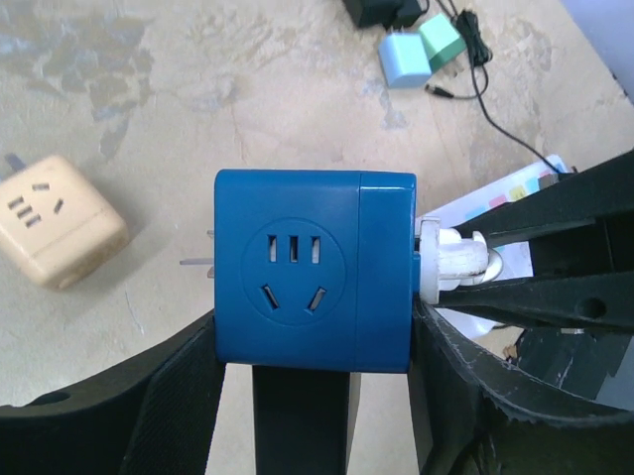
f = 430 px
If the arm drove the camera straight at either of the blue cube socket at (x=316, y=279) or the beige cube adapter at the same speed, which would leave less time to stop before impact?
the blue cube socket

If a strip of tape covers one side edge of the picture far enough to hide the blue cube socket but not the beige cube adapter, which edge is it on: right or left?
right

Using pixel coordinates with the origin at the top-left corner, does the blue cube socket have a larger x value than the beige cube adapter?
yes

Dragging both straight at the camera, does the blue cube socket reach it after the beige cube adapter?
no

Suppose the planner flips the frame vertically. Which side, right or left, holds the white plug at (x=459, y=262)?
right

